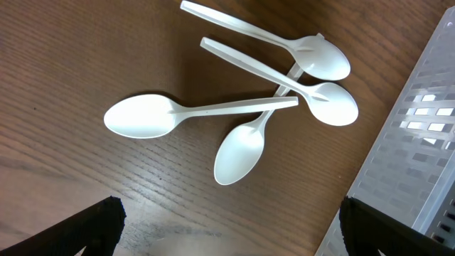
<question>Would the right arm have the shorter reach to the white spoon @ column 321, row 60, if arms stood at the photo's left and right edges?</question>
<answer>yes</answer>
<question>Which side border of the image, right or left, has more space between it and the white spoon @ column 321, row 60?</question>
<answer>left</answer>
